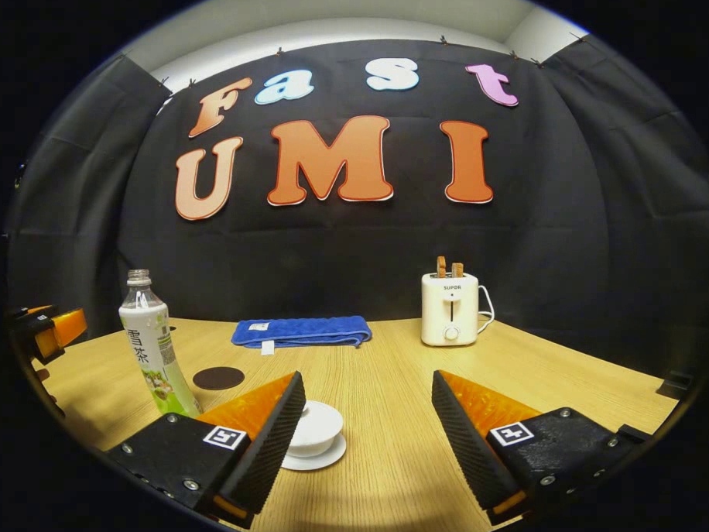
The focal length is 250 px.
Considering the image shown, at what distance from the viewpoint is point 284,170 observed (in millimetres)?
697

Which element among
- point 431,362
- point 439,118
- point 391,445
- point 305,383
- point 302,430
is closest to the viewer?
point 302,430

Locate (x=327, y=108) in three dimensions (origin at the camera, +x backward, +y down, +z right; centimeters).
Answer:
(-67.3, -60.6, -9.8)

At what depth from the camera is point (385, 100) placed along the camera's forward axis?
0.657 meters

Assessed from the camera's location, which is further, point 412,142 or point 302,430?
point 412,142

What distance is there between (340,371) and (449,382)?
326 millimetres

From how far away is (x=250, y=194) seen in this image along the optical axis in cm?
70.9

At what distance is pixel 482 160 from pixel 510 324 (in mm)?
619

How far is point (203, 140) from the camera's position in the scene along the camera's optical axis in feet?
2.253

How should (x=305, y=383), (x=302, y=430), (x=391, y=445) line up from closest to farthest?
(x=302, y=430)
(x=391, y=445)
(x=305, y=383)

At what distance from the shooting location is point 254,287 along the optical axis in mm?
734

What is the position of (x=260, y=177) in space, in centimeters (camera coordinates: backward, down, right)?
(-70.4, -31.9, -30.2)

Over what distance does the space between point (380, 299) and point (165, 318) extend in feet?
1.979

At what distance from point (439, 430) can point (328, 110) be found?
947 millimetres

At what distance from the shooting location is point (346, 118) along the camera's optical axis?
26.50 inches

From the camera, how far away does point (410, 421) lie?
0.235 m

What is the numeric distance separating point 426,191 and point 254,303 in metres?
0.660

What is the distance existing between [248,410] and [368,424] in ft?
0.674

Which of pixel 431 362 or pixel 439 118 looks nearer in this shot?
pixel 431 362

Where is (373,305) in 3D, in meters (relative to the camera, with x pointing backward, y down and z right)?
(-0.735, 0.135, 0.057)

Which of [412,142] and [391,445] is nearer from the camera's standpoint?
[391,445]

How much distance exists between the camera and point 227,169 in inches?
27.56

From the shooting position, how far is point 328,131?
680 millimetres
